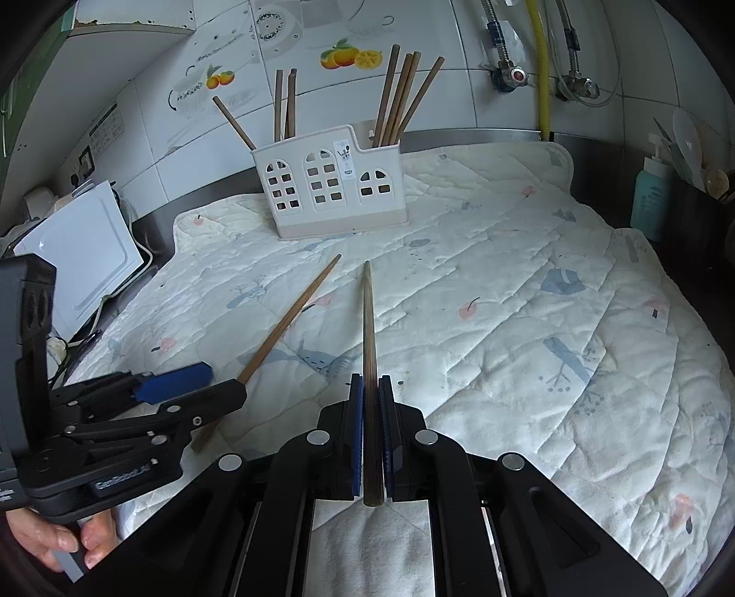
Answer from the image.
The distance separating the cream holder at x=330, y=184 and the quilted mat at x=505, y=299 is roughly 25.0 cm.
The cream holder at x=330, y=184 has a depth from the camera of 33.0 cm.
The segment joining point x=547, y=195 and point x=191, y=247 has a length of 68.4 cm.
The vector from point x=388, y=109 to point x=303, y=280 has a length of 24.1 cm.
Of point x=444, y=141 and the quilted mat at x=505, y=299, the lower depth value goes to the quilted mat at x=505, y=299.
Between point x=191, y=247 and point x=547, y=195, the one that lies farther from the camera is point x=191, y=247.
Point x=517, y=285 lies at a distance from point x=444, y=141 of about 29.7 cm.
